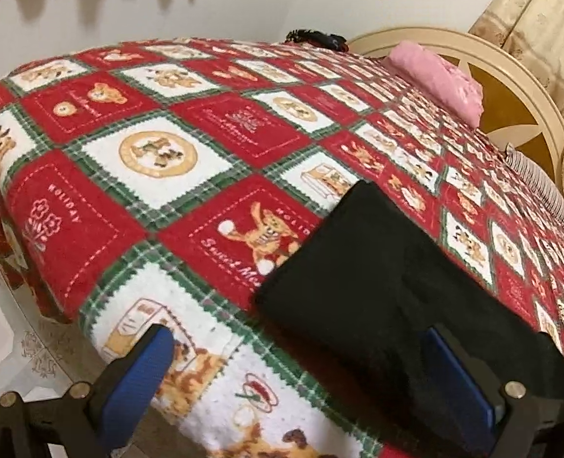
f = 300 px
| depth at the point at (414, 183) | 34.1cm |
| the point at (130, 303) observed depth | 11.9cm |
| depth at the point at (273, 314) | 12.5cm |
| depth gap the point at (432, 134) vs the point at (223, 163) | 37.9cm |
